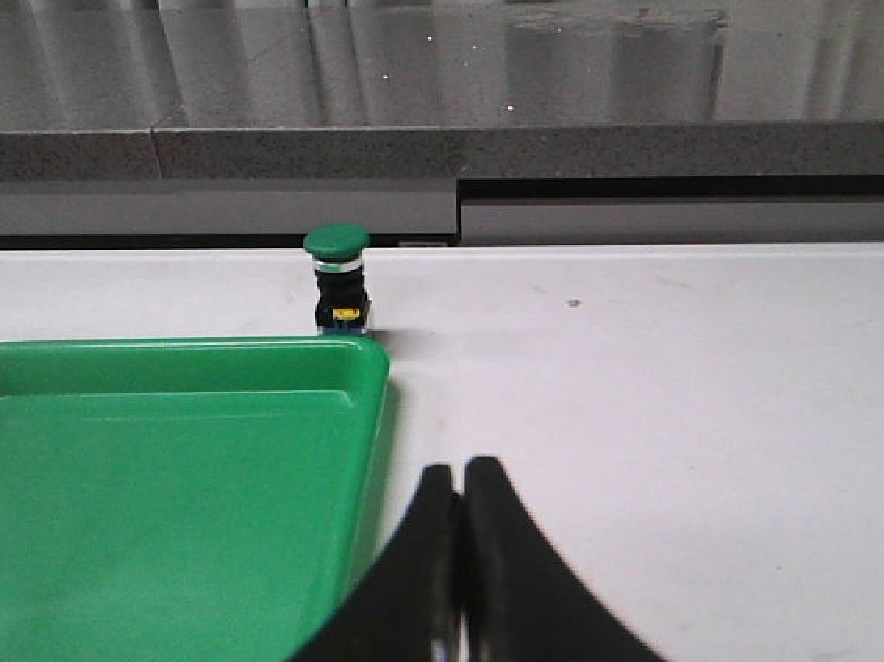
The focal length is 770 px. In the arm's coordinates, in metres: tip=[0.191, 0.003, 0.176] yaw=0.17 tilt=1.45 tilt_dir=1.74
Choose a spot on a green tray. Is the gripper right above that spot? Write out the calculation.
Green tray: pixel (164, 492)
Going straight down, the gripper lands: below the image
Offset right in the image: about -0.152 m
Offset up in the image: about 0.201 m
Image right, in the arm's axes = (cos(yaw), sin(yaw)) = (cos(0.17), sin(0.17)) = (0.986, 0.169)
Image up, in the arm's axes = (-sin(yaw), cos(yaw)) = (-0.169, 0.986)
Move = offset right * image right + offset up * image up = -0.152 * (0.986, 0.169) + 0.201 * (-0.169, 0.986) = (-0.184, 0.172) m
Target = tip + move = (0.191, 0.003) + (-0.184, 0.172) = (0.007, 0.175) m
Length of the move = sqrt((-0.184)^2 + 0.172^2) = 0.252 m
Lined up (within 0.02 m)? 0.252 >= 0.02, so no
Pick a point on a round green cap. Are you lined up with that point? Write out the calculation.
Round green cap: pixel (341, 241)
Going straight down, the gripper lands: below the image
Offset right in the image: about -0.074 m
Offset up in the image: about 0.319 m
Image right, in the arm's axes = (cos(yaw), sin(yaw)) = (cos(0.17), sin(0.17)) = (0.986, 0.169)
Image up, in the arm's axes = (-sin(yaw), cos(yaw)) = (-0.169, 0.986)
Move = offset right * image right + offset up * image up = -0.074 * (0.986, 0.169) + 0.319 * (-0.169, 0.986) = (-0.127, 0.302) m
Target = tip + move = (0.191, 0.003) + (-0.127, 0.302) = (0.064, 0.305) m
Length of the move = sqrt((-0.127)^2 + 0.302^2) = 0.328 m
Lined up (within 0.02 m)? 0.328 >= 0.02, so no
